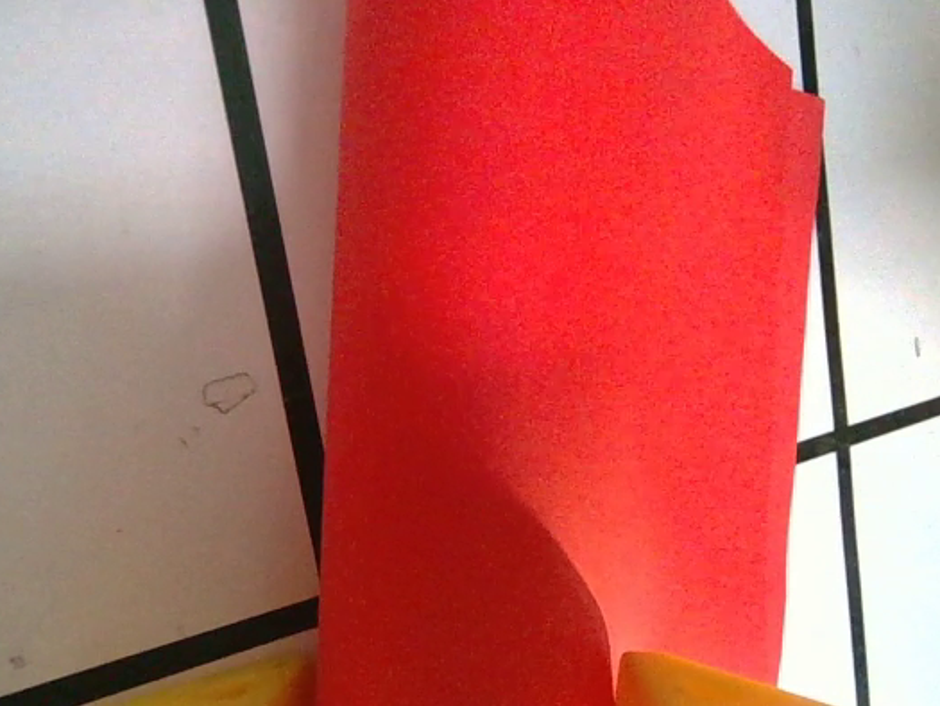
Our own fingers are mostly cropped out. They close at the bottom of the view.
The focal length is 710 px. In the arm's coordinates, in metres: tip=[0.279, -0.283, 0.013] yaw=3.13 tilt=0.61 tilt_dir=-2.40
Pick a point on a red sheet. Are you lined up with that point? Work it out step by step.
Red sheet: pixel (579, 198)
Where the gripper would land, going straight down: (460, 685)
Gap right in the picture: about 0.018 m
Gap up in the picture: about 0.065 m
Picture right, in the arm's axes = (cos(yaw), sin(yaw)) = (cos(3.13), sin(3.13)) = (-1.000, 0.012)
Picture up, in the arm's axes = (-sin(yaw), cos(yaw)) = (-0.012, -1.000)
Move = gap right * picture right + gap up * picture up = 0.018 * (-1.000, 0.012) + 0.065 * (-0.012, -1.000) = (-0.019, -0.065) m
Target = tip + move = (0.279, -0.283) + (-0.019, -0.065) = (0.260, -0.348) m
Distance to move = sqrt((-0.019)^2 + (-0.065)^2) = 0.068 m
Lined up (within 0.02 m)? 0.068 >= 0.02, so no
